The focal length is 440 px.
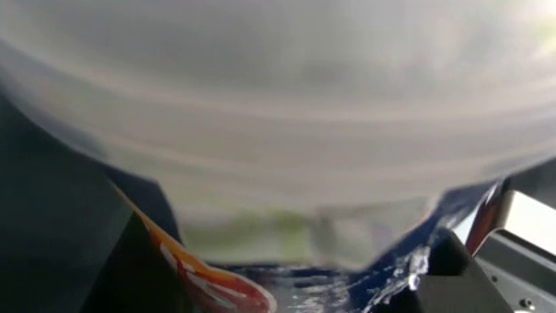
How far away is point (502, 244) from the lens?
1.530 feet

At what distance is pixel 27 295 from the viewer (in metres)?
0.234

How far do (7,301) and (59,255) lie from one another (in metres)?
0.036

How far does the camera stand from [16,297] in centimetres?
23.2

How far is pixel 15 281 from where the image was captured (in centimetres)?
23.6

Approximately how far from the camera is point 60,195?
10.51 inches

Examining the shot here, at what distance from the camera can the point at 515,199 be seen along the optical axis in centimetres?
48.6

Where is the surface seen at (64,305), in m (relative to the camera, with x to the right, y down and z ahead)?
(-0.119, 0.084, 0.235)

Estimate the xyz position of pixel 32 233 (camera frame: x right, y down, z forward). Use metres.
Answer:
(-0.147, 0.046, 0.251)

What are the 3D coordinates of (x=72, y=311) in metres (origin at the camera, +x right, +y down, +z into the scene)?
(-0.115, 0.086, 0.235)

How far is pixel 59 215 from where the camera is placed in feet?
0.854

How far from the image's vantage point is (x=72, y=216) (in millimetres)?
261

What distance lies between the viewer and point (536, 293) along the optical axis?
0.469 m
